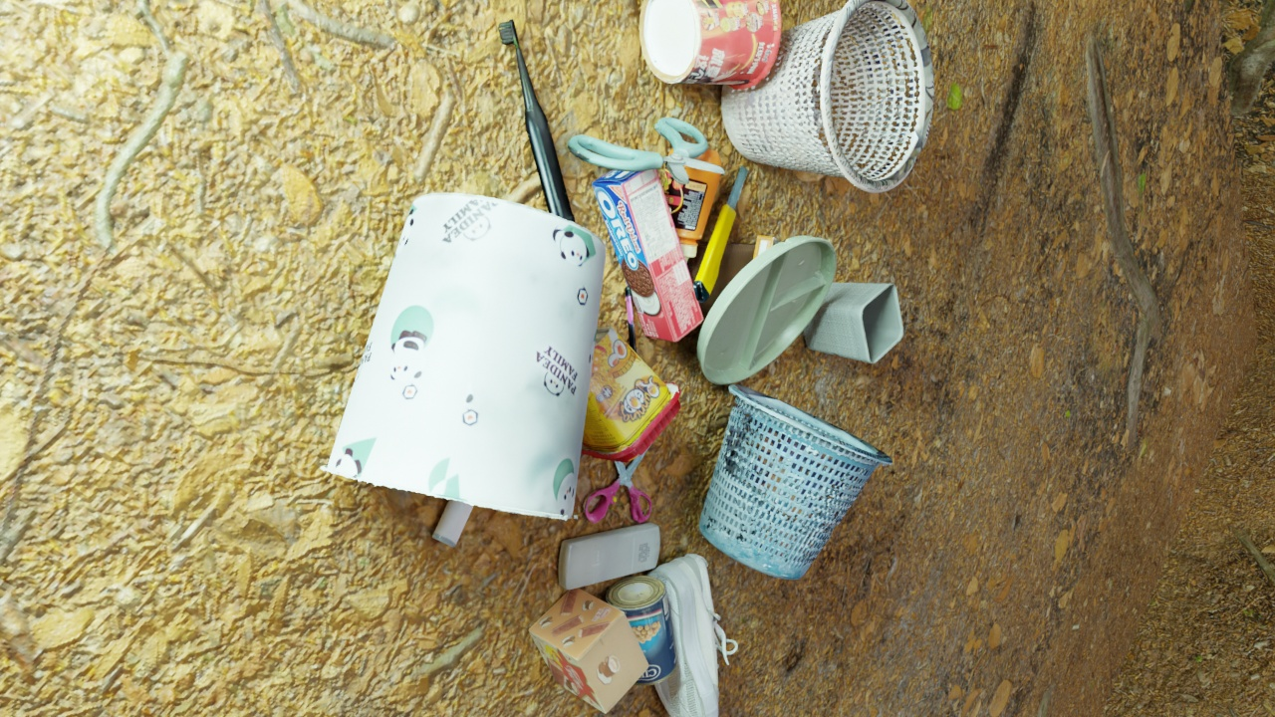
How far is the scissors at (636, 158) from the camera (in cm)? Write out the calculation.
Edges: (570, 138), (724, 171)
Physical span parallel to the image plane ≈ 17.4 cm
Span in the image = √((724 - 570)² + (171 - 138)²) = 157 px
Focal length ≈ 910 px
Distance from the camera = focal length · physical span / span in the image = 910 · 17.4 / 157 = 100.9 cm
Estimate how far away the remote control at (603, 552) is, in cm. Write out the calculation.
Edges: (557, 567), (660, 545)
Physical span parallel to the image plane ≈ 12.7 cm
Span in the image = √((660 - 557)² + (567 - 545)²) = 105 px
Distance from the camera = focal length · physical span / span in the image = 910 · 12.7 / 105 = 110.1 cm
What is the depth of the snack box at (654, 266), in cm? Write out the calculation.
Edges: (622, 171), (673, 342)
Physical span parallel to the image plane ≈ 20.6 cm
Span in the image = √((673 - 622)² + (342 - 171)²) = 178 px
Distance from the camera = focal length · physical span / span in the image = 910 · 20.6 / 178 = 105.3 cm
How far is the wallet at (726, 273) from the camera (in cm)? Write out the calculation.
Edges: (753, 243), (700, 308)
Physical span parallel to the image plane ≈ 10.6 cm
Span in the image = √((753 - 700)² + (308 - 243)²) = 84 px
Distance from the camera = focal length · physical span / span in the image = 910 · 10.6 / 84 = 114.8 cm
